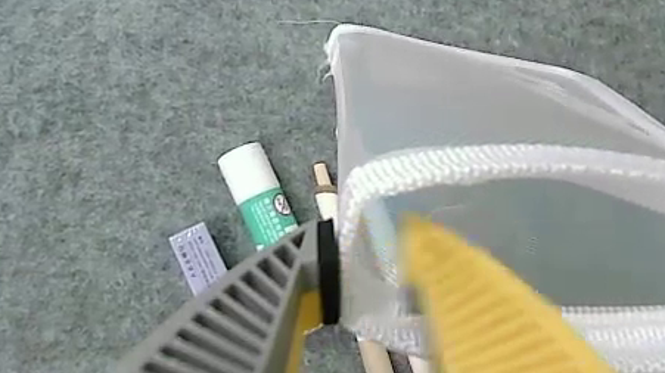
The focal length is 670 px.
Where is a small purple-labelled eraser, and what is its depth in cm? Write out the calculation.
Location: (198, 255)
Edge pixels: (180, 266), (217, 248)
Apparent span = √((217 - 180)² + (266 - 248)²) = 41 px
True span ≈ 1.5 cm
Depth = focal length × true span / apparent span = 670 × 1.5 / 41 = 24.5 cm
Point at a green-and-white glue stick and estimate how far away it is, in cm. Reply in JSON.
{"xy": [257, 213], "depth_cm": 27.4}
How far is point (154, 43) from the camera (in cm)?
29.8
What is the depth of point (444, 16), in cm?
33.0
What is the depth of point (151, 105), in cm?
29.1
